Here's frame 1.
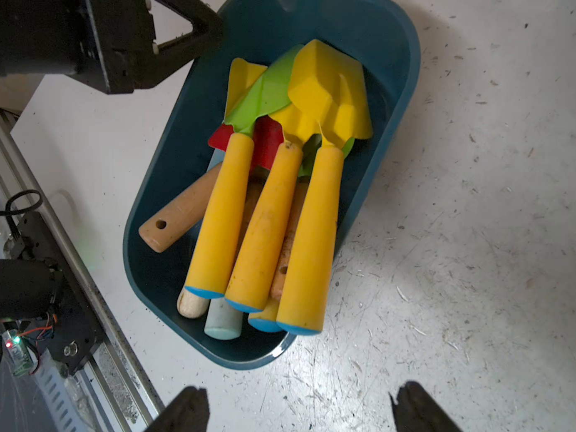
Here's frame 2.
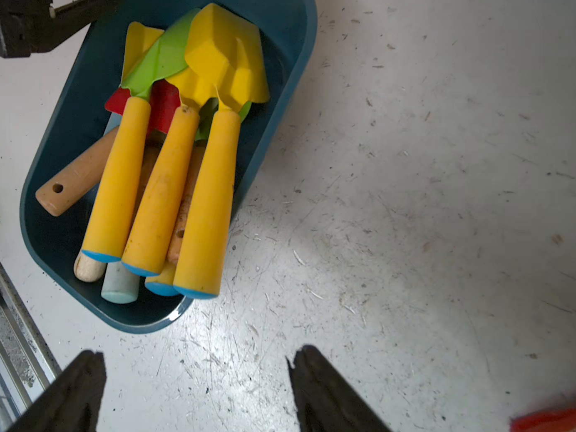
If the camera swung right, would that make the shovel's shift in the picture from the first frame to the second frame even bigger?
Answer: yes
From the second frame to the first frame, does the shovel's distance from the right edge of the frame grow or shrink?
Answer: shrink
